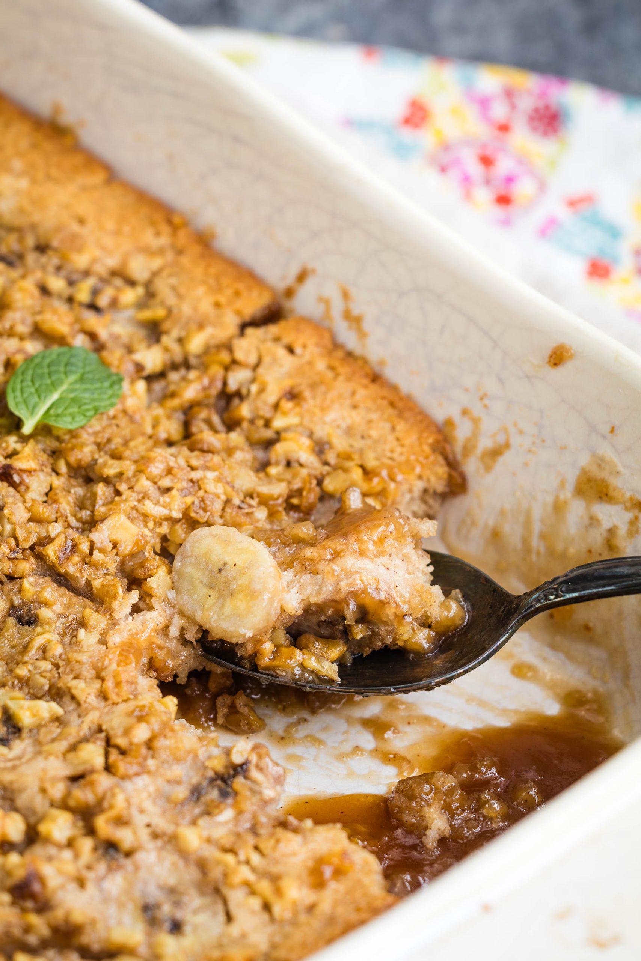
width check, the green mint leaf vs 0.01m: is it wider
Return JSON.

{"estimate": true}

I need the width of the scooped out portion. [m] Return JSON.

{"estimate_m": 0.042}

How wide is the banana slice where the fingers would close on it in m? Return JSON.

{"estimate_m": 0.027}

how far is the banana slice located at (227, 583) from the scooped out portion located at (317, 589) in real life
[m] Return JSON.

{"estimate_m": 0.021}

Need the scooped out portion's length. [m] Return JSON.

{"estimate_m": 0.063}

